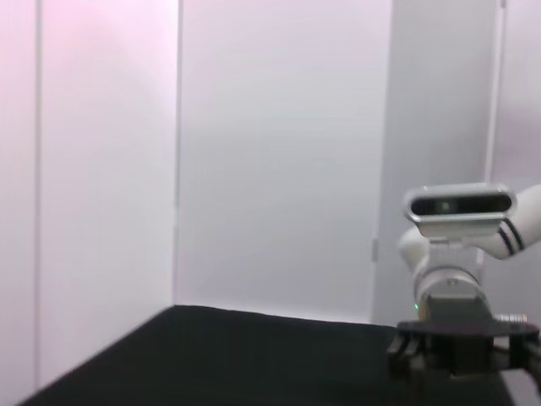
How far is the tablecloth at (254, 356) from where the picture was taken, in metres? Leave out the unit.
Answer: 0.787
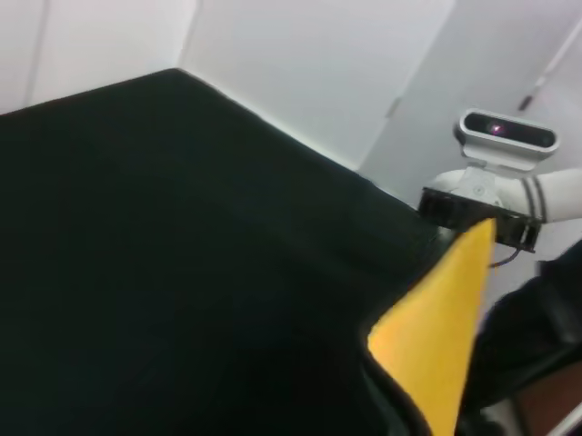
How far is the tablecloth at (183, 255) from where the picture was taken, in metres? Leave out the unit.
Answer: 0.626
